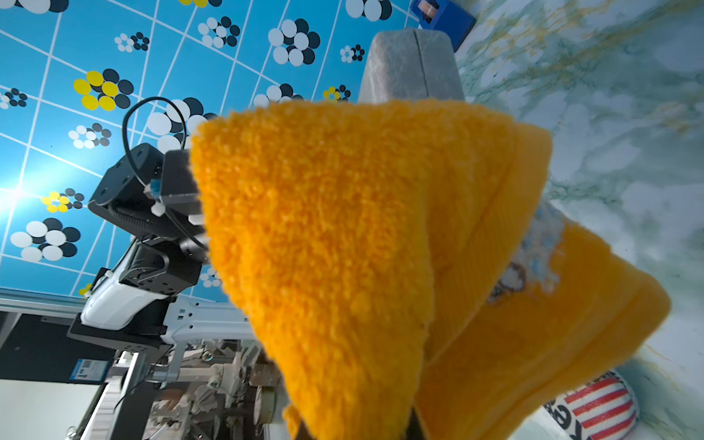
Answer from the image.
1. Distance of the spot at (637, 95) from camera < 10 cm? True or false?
false
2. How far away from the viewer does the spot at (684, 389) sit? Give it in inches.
Approximately 8.4 in.
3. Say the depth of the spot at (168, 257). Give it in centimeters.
30.0 cm from the camera.
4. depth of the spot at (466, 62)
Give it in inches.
It's about 19.2 in away.
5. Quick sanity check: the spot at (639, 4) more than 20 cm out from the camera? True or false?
true
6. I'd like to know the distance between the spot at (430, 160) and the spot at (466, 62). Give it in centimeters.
Roughly 51.8 cm.
